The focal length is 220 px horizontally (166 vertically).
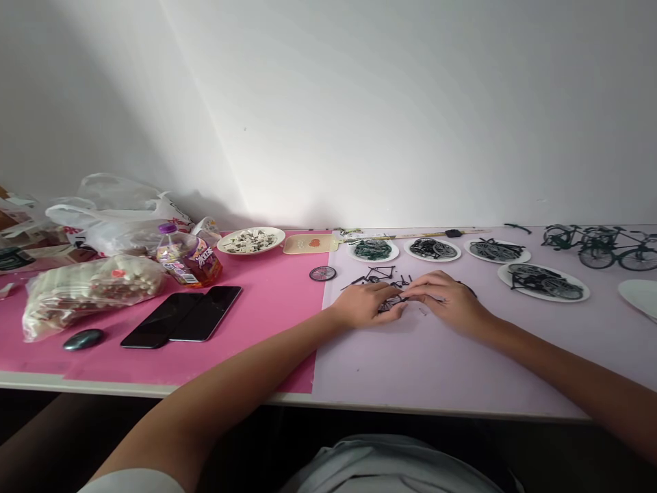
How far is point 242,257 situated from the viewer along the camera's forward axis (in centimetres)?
65.4

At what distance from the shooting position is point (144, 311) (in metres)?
0.47

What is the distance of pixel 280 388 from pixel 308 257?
398 millimetres

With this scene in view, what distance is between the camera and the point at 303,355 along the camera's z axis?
31.9 cm

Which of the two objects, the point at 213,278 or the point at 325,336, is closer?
the point at 325,336

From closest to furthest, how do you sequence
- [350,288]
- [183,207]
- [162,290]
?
1. [350,288]
2. [162,290]
3. [183,207]

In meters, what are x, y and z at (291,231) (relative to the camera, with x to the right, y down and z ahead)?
(-0.138, -0.071, 0.801)

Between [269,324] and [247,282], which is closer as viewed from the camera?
[269,324]

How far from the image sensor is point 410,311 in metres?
0.42

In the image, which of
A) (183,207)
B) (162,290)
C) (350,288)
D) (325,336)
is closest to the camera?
(325,336)

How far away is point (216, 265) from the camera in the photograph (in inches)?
21.54

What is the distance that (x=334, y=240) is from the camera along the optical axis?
0.70 metres

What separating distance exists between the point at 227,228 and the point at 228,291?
0.37 m

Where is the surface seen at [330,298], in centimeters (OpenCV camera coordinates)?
(0.5, 14.9, 46.7)

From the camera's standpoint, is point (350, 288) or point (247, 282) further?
point (247, 282)

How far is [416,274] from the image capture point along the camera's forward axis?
0.52 meters

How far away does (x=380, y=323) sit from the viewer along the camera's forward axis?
0.35 meters

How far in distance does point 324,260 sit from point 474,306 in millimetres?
368

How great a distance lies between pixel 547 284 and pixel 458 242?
0.23 m

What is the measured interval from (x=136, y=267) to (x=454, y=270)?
2.407 ft

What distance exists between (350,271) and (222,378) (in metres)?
0.36

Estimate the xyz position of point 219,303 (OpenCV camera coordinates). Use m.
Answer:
(-0.294, 0.205, 0.582)

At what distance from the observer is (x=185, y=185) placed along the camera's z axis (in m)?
0.74
